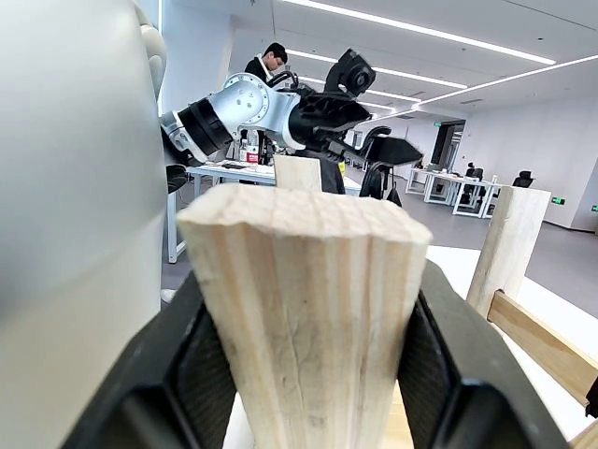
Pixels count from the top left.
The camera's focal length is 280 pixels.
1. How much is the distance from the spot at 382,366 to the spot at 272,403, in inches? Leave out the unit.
1.2
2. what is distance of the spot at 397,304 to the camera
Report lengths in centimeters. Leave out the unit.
6.1
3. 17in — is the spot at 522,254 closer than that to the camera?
Yes.
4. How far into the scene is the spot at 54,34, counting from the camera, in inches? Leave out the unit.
6.1
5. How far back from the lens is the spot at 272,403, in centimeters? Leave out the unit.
7.4
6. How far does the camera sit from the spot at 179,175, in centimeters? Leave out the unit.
37.0
